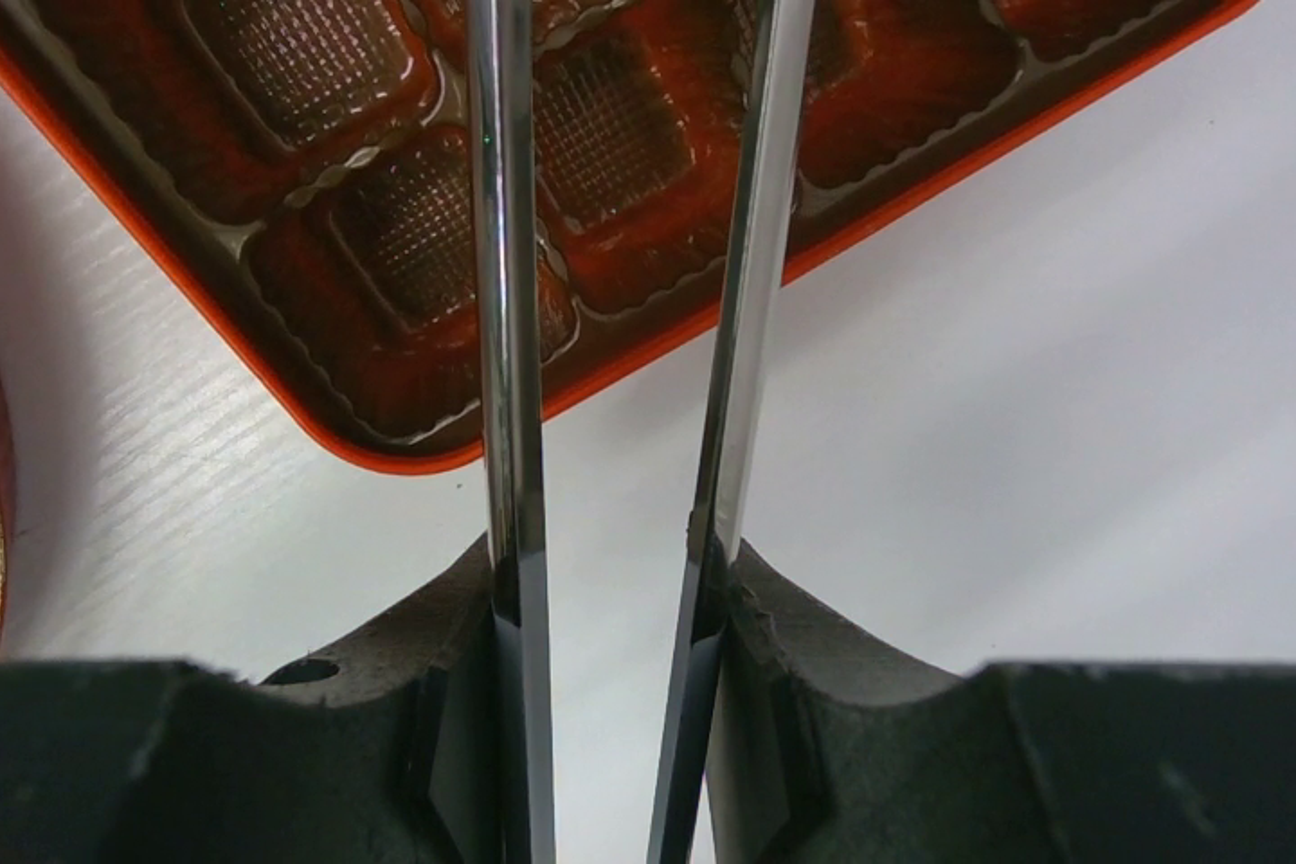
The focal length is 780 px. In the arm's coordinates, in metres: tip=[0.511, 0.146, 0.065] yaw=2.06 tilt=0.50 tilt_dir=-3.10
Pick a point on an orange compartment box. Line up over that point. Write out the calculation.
Orange compartment box: at (380, 234)
Spot straight below the gripper: (564, 415)
Gap right in the picture ~ -0.039 m
Gap up in the picture ~ 0.048 m
Picture right, in the arm's axes = (cos(yaw), sin(yaw)) = (cos(2.06), sin(2.06)) = (-0.470, 0.883)
Picture up, in the arm's axes = (-sin(yaw), cos(yaw)) = (-0.883, -0.470)
Move = gap right * picture right + gap up * picture up = -0.039 * (-0.470, 0.883) + 0.048 * (-0.883, -0.470) = (-0.024, -0.057) m
Goal = tip + move = (0.511, 0.146) + (-0.024, -0.057) = (0.487, 0.089) m
Distance to move = sqrt((-0.024)**2 + (-0.057)**2) = 0.062 m
Lined up to begin with (within 0.02 m)? 0.062 >= 0.02, so no
